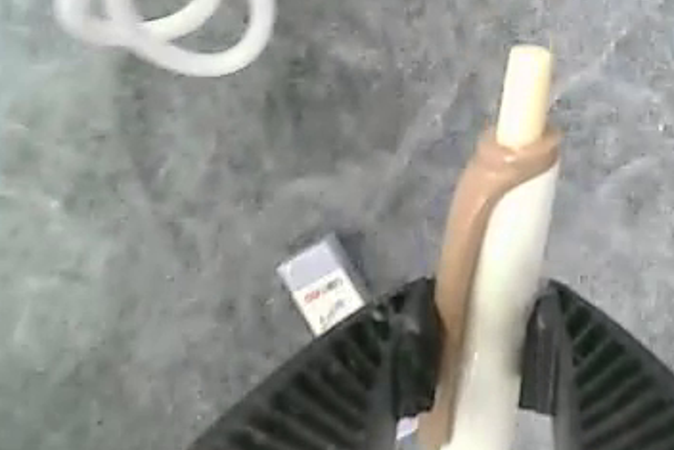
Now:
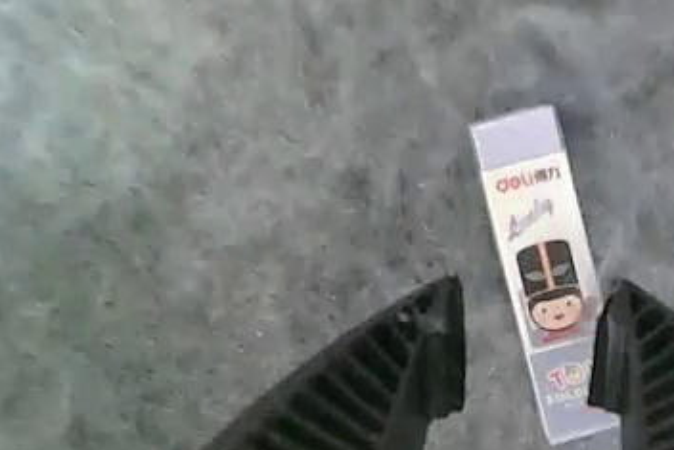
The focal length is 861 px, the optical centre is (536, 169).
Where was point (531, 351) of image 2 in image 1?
hidden
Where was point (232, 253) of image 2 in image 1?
[165, 372]
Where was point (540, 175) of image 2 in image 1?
[331, 285]
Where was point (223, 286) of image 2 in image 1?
[167, 393]
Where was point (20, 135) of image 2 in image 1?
[11, 332]
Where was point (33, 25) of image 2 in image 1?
out of view
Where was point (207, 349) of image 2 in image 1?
[169, 435]
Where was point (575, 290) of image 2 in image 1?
hidden
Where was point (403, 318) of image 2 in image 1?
on the gripper
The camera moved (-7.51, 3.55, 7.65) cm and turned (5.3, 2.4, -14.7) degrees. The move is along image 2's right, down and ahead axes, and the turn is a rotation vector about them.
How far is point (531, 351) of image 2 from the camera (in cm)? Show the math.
In image 1: hidden, so can't triangulate
Depth by eye ≈ 16.4 cm
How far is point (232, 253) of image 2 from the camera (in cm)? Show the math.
In image 1: (165, 372)
Lens distortion: small
With the camera's turn undone = (165, 372) rotated by (-5.3, -2.4, 14.7) degrees = (61, 351)
Disparity in x = 61 - 232 = -171 px
Pixels from centre = 61 - 536 = -475 px
Depth = (focal length × move right - pixels from centre × move ahead) / disparity = (861 × (-7.51) - (-475) × 7.65) / (-171) = (-6466.11 - (-3633.75)) / (-171) = -2832.36 / (-171) = 16.6 cm
